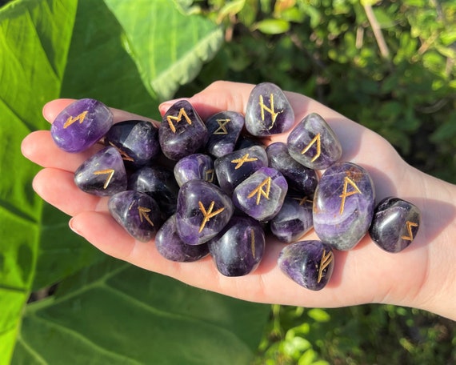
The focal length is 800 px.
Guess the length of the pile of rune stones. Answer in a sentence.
I'd guess 0.146 metres.
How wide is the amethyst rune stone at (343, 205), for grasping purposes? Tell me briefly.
0.023 metres or so.
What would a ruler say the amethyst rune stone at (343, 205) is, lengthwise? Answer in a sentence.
It's about 0.033 metres long.
